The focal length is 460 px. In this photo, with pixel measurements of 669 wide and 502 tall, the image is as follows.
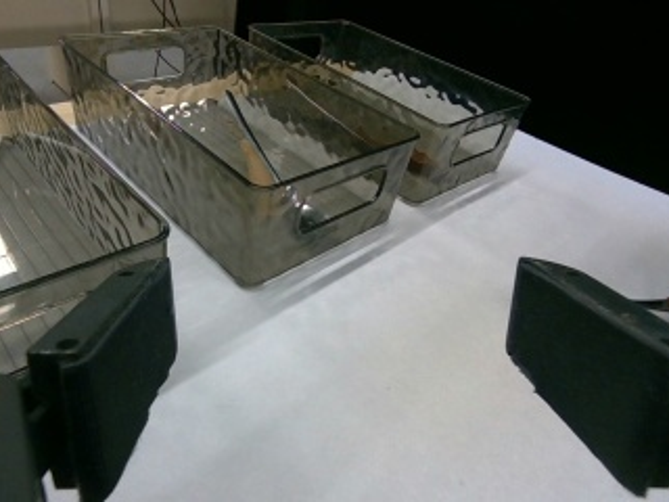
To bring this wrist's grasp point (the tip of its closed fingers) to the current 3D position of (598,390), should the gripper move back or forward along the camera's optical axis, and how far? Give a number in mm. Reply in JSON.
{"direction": "back", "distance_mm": 38}

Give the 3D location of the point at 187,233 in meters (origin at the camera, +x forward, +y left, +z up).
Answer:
(0.310, 0.103, 0.012)

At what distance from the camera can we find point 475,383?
26.4cm

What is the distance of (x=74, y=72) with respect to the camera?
1.154 feet

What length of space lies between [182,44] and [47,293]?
342 mm

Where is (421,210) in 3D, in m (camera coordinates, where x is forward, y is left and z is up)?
(0.399, -0.074, 0.035)

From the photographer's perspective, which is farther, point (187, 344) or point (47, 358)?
point (187, 344)

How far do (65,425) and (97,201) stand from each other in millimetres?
220

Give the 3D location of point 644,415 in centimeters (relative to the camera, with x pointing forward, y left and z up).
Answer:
(6.9, -4.5, -2.4)

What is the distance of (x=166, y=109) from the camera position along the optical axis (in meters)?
0.45

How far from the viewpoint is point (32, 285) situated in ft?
0.52

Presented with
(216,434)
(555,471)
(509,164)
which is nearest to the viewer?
(216,434)

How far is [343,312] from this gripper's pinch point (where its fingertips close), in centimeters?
17.5

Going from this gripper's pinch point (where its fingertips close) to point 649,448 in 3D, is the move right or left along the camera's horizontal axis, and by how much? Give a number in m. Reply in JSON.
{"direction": "right", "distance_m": 0.043}

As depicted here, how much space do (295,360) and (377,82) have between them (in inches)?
16.48

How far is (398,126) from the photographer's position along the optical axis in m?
0.34

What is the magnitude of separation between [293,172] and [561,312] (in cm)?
33.5

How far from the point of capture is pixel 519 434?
244mm

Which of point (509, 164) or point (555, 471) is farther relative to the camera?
point (509, 164)

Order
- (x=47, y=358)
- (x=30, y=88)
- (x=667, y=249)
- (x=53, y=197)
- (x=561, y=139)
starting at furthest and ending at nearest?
(x=561, y=139)
(x=667, y=249)
(x=53, y=197)
(x=30, y=88)
(x=47, y=358)

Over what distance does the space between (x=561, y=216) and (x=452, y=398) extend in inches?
10.37

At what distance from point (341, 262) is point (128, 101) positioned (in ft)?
0.60

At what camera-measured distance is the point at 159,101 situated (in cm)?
44.6

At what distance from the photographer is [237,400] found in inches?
8.83

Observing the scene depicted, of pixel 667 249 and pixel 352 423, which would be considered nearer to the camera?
pixel 352 423

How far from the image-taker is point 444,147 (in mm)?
371

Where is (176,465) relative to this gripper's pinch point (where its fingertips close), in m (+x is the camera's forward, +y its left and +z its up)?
(0.080, 0.072, -0.086)
